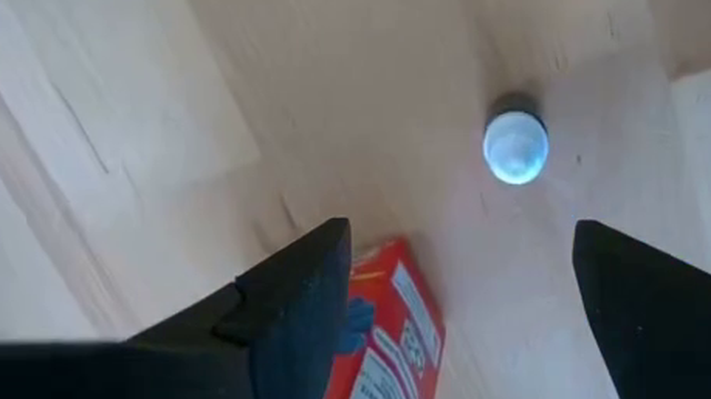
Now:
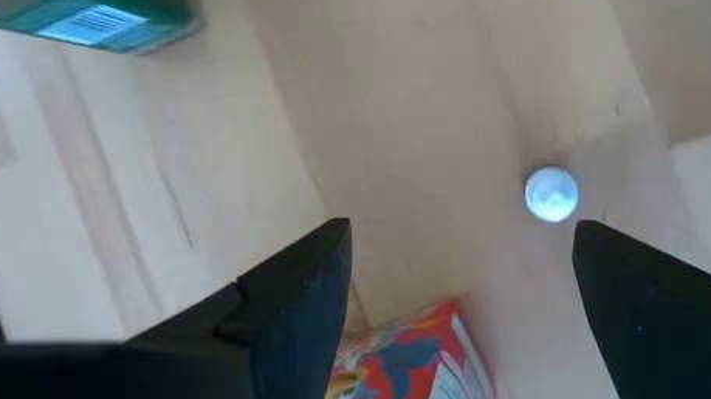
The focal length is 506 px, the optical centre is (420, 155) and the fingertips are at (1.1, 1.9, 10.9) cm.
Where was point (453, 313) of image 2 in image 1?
[397, 261]
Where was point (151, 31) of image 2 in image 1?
out of view
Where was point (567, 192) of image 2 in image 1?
[535, 149]
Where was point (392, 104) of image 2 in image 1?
[327, 7]
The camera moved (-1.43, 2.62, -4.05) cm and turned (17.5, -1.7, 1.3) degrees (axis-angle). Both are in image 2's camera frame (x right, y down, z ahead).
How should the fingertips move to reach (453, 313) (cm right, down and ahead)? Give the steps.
In image 1: (397, 261)
Lens distortion: small
Corrected for the turn = (397, 261) rotated by (-17.5, 1.7, -1.3) degrees = (415, 440)
Disparity in y = 440 − 313 = 127 px
Pixels from centre = 440 − 155 = 285 px
Depth = (focal length × move down − pixels from centre × move ahead) / disparity = (506 × 2.62 − 285 × (-4.05)) / 127 = (1325.72 − (-1154.25)) / 127 = 2479.97 / 127 = 19.5 cm
Right of the camera = (x − centre x) × depth / focal length = (453 − 420) × 19.5 / 506 = 1.3 cm
Down from the camera = (y − centre y) × depth / focal length = (313 − 155) × 19.5 / 506 = 6.1 cm
Offset = (right, down, depth) − fingertips = (1.3, 6.1, 19.5) − (1.1, 1.9, 10.9) = (0.2, 4.2, 8.6) cm
Between the fingers? no
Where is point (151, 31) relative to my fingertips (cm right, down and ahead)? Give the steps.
In image 1: out of view, so can't triangulate
Estimated depth ≈ 20.8 cm
Right of the camera ≈ -11.2 cm
Down from the camera ≈ -5.2 cm
Offset = (right, down, depth) − fingertips = (-11.2, -5.2, 20.8) − (1.1, 1.9, 10.9) = (-12.3, -7.1, 9.9) cm
Between the fingers? no
